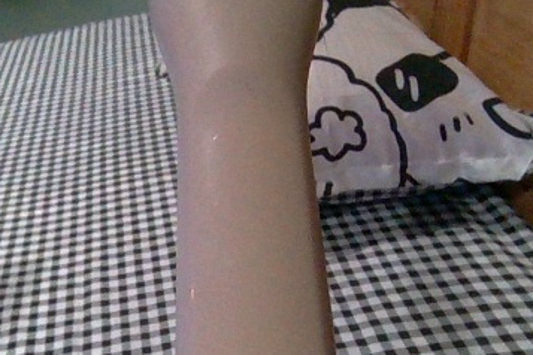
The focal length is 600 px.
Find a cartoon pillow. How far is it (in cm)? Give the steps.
Pixel: (402, 121)
Endpoints: (337, 197), (449, 55)
Size in pixels = √((449 - 337)² + (197 - 55)²) = 181 px
Actual size ≈ 20.8 cm
Distance from the camera = focal length × actual size / size in pixels = 600 × 20.8 / 181 = 69.0 cm
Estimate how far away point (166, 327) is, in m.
0.630
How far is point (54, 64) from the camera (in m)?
1.212
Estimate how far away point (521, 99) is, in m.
0.648
